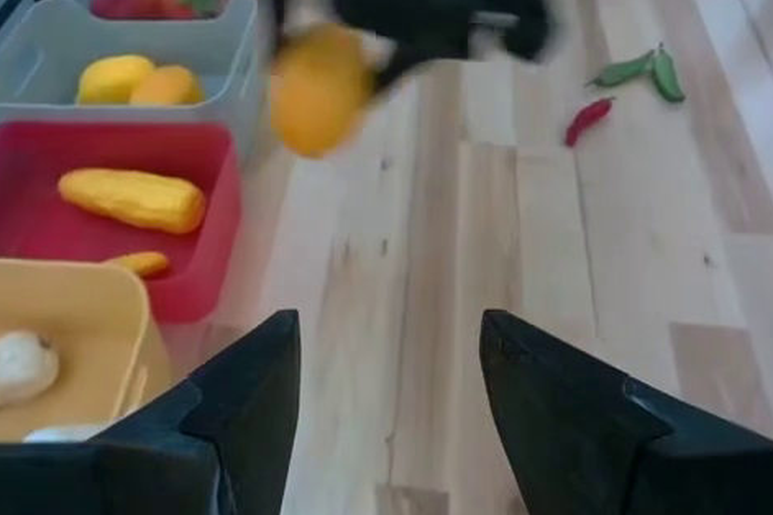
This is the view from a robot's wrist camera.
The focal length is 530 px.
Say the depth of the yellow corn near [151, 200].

36.8 cm

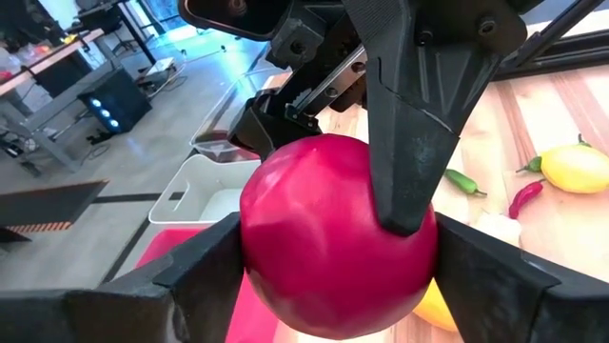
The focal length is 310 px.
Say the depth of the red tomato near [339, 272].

8.0 cm

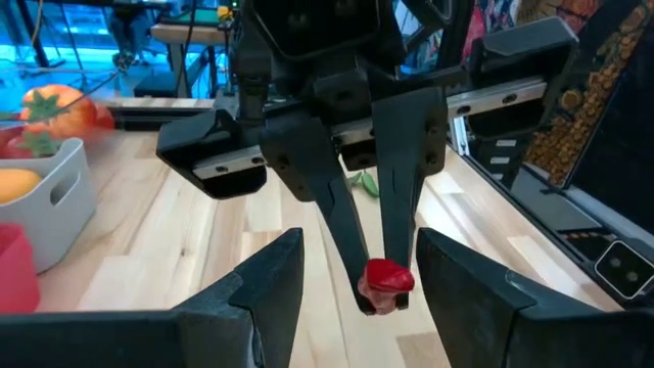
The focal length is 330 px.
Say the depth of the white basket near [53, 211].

29.9 cm

